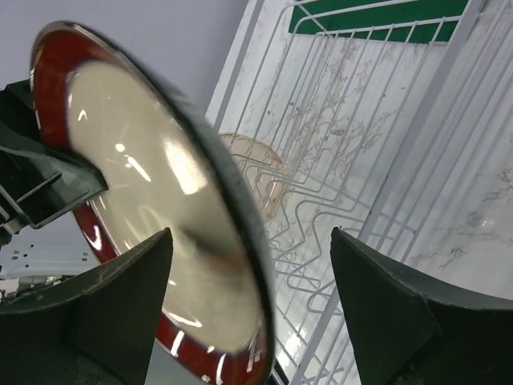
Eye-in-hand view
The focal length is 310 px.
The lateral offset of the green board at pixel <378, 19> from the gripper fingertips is 15.6 cm to the right.
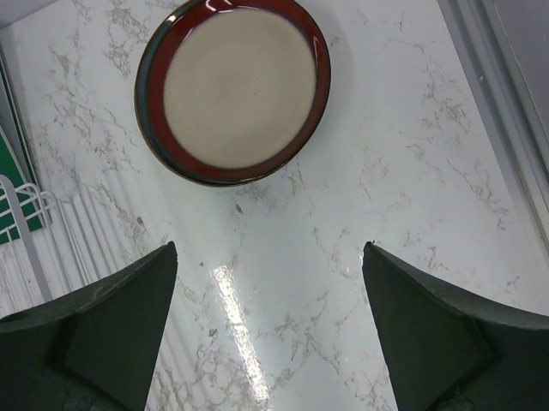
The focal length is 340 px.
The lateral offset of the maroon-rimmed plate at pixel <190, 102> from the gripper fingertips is 8.7 cm to the left.
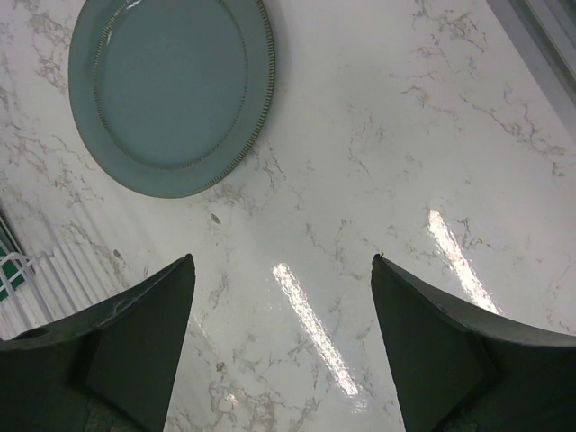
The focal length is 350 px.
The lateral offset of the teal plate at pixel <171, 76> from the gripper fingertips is 10.6 cm to the left.
